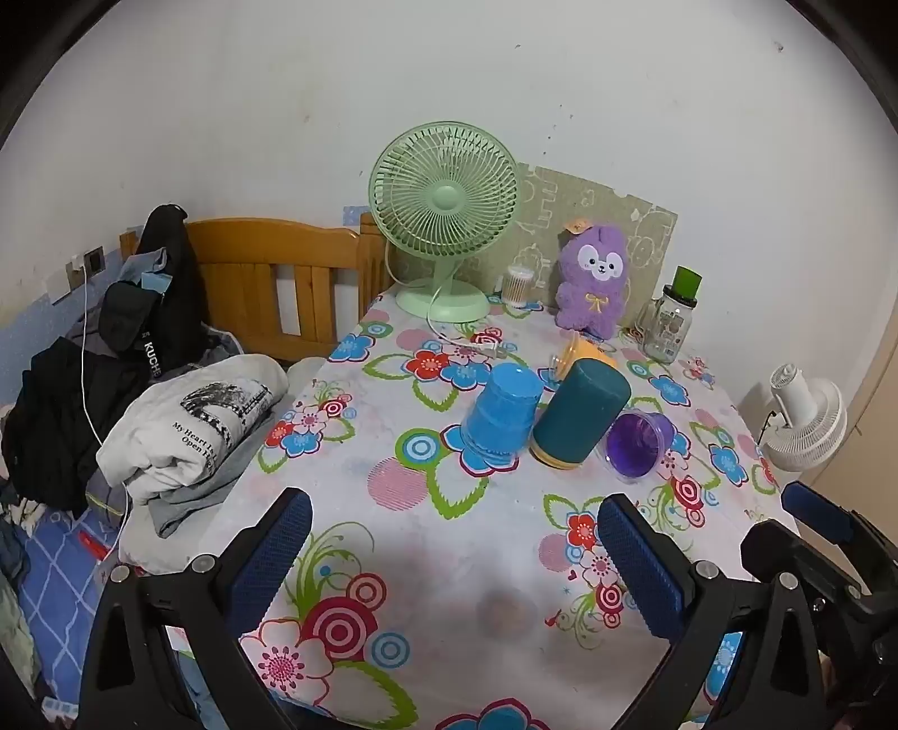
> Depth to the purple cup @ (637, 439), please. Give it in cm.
About 35.4 cm from the camera.
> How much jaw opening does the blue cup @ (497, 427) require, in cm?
Roughly 6.0 cm.
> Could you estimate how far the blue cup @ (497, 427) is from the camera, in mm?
326 mm or so.
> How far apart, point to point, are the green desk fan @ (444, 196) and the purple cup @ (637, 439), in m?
About 0.391 m, straight-line.
